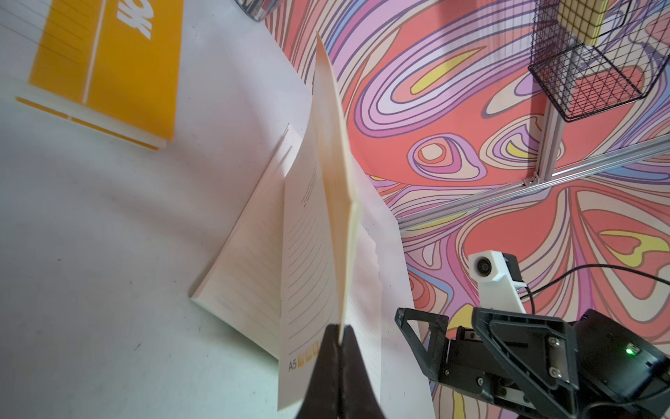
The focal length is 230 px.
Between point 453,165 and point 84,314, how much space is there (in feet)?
2.46

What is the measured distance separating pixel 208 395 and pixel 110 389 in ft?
0.17

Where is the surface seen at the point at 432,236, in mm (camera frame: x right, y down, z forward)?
(335, 100, 815)

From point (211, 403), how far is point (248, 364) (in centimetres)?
3.1

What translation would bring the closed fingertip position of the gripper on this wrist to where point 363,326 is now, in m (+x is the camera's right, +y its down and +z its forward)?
(0.038, 0.113, 0.245)

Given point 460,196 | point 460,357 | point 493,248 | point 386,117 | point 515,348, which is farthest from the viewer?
point 460,196

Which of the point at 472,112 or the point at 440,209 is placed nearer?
the point at 472,112

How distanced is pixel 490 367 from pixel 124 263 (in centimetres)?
31.3

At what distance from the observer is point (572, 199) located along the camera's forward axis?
663mm

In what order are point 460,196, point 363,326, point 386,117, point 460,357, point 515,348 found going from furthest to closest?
1. point 460,196
2. point 386,117
3. point 363,326
4. point 460,357
5. point 515,348

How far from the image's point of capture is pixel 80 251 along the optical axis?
0.11 meters

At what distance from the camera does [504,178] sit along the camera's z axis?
73.5 centimetres

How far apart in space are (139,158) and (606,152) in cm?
102.2

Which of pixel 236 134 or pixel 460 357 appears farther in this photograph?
pixel 460 357

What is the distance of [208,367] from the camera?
14.9cm

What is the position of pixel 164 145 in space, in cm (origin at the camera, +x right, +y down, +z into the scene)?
(-11.4, -3.8, 15.5)

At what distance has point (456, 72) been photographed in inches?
18.99

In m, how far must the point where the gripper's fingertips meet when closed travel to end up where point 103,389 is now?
0.11

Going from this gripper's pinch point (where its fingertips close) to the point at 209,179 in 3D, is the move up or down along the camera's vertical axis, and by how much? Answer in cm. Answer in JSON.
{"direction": "up", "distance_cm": 7.1}

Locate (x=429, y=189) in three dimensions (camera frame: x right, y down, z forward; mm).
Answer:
(302, -50, 760)

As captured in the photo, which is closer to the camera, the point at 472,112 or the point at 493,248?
the point at 472,112

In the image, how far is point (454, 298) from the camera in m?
0.69

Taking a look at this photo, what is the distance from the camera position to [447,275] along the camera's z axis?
0.73 meters

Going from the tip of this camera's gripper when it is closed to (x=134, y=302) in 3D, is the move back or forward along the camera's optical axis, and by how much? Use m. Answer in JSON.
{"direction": "forward", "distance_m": 0.031}

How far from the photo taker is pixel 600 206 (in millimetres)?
623

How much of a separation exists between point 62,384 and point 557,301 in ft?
2.71

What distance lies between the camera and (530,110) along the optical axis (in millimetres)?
555
